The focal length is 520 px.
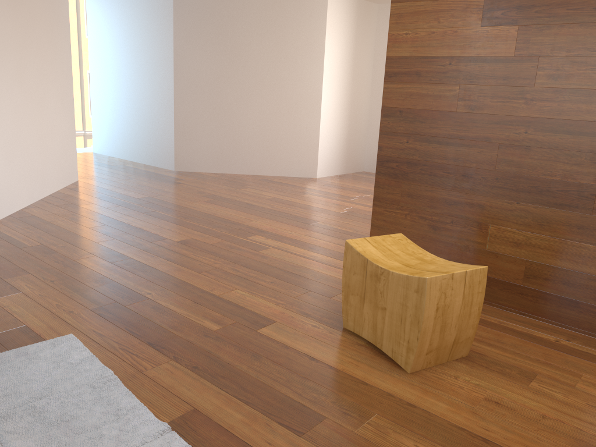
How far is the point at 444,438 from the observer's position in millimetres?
1715

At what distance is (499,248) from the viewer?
109 inches

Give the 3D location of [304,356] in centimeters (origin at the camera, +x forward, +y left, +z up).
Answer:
(220, -3, -57)

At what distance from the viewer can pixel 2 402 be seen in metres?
1.76

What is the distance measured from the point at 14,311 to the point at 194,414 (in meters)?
1.24

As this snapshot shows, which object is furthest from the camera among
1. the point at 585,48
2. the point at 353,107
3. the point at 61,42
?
the point at 353,107

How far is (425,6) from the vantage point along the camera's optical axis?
282cm

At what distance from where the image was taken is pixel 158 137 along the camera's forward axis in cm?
678

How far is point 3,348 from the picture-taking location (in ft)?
6.97

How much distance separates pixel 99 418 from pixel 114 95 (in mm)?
6403

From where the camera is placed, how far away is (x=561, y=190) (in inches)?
99.0

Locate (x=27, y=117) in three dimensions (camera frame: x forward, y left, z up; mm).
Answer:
(4419, 2315, 904)

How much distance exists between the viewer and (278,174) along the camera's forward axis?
6.70 meters

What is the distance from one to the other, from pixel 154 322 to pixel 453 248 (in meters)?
1.67

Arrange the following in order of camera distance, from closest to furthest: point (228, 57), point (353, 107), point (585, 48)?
point (585, 48), point (228, 57), point (353, 107)

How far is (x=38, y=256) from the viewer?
127 inches

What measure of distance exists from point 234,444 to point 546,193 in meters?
1.91

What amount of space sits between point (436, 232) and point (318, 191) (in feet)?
9.54

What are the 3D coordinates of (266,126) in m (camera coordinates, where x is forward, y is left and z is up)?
(6.54, 0.40, 1.24)

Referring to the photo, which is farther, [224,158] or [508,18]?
[224,158]

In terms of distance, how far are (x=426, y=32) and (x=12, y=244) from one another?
9.62ft

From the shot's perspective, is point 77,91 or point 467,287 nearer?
point 467,287

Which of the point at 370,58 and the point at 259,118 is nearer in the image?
the point at 259,118
